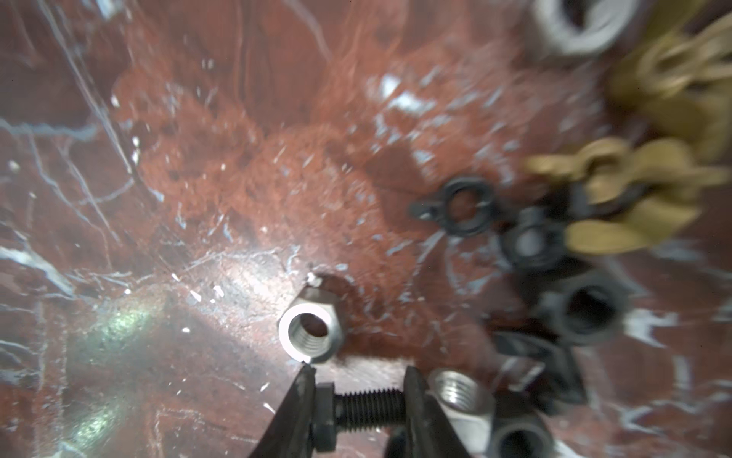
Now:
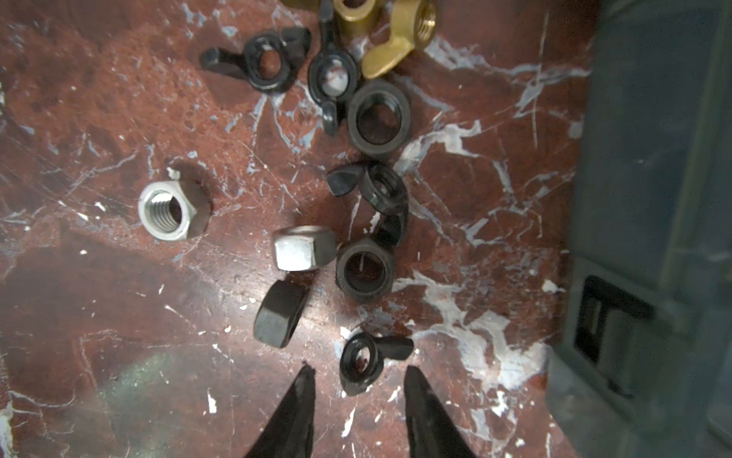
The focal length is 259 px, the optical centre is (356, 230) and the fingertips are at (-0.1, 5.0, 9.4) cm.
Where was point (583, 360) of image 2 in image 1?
out of view
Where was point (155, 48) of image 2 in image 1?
[332, 151]
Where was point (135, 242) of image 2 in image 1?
[249, 336]
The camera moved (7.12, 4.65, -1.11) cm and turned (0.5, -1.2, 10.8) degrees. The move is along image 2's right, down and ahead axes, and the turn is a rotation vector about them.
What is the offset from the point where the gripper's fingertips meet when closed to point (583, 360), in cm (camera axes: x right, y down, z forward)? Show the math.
Match in image 1: out of view, so can't triangulate
Depth ≈ 9.1 cm
Right of the camera ≈ 8.0 cm
Down from the camera ≈ 4.3 cm
From the fingertips = (right, down, depth) − fingertips = (8.0, 4.3, 9.1) − (-0.1, 5.0, 9.4) = (8.1, -0.7, -0.3) cm
Would closing now pinch that exact spot? no
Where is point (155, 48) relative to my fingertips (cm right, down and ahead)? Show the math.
Match in image 1: (332, 151)
Lens distortion: small
Without the rotation = (332, 151) rotated by (-0.5, 1.2, -10.8) degrees = (323, 159)
Disparity in x = 323 − 155 = 168 px
Pixels from centre = 323 − 356 = -33 px
Depth = (focal length × move right − pixels from centre × move ahead) ÷ disparity = (259 × 7.12 − (-33) × (-1.11)) ÷ 168 = (1844.08 − 36.63) ÷ 168 = 1807.45 ÷ 168 = 10.8 cm
Right of the camera ≈ -8.4 cm
Down from the camera ≈ -7.2 cm
From the fingertips = (right, down, depth) − fingertips = (-8.4, -7.2, 10.8) − (-0.1, 5.0, 9.4) = (-8.3, -12.2, 1.4) cm
Would closing now pinch that exact spot? no
